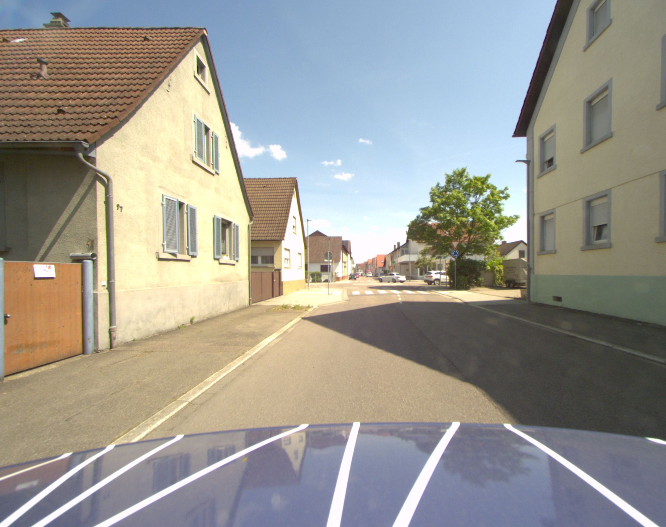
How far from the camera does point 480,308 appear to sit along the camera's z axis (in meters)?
12.2

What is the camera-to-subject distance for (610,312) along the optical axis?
8240mm

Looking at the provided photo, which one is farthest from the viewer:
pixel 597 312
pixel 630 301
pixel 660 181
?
pixel 597 312

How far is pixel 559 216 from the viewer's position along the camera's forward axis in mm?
10843

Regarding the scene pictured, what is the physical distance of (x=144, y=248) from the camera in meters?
7.27

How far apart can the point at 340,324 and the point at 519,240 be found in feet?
157

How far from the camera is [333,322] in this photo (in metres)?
9.92

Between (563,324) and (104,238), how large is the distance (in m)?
11.6

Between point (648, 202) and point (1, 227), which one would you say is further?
point (648, 202)

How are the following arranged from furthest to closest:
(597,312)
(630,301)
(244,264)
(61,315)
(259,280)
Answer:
1. (259,280)
2. (244,264)
3. (597,312)
4. (630,301)
5. (61,315)

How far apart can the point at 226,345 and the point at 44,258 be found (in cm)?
369

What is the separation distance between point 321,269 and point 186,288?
42392 millimetres

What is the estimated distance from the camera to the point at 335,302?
1605 cm

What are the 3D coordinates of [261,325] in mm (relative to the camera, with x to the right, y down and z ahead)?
(-2207, 1977, 9445)

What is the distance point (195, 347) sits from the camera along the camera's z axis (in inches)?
271

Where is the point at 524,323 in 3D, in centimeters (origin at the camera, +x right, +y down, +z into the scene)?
(601, 188, 864)

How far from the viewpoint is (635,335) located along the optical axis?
21.1 feet

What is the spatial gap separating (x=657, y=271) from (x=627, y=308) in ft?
4.38

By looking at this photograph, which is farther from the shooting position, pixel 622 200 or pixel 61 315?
pixel 622 200

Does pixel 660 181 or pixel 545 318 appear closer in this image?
pixel 660 181

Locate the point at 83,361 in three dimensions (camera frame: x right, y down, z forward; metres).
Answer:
(-4.51, 1.80, 5.71)

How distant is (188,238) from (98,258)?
2965mm

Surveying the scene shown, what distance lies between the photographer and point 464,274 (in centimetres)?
2413
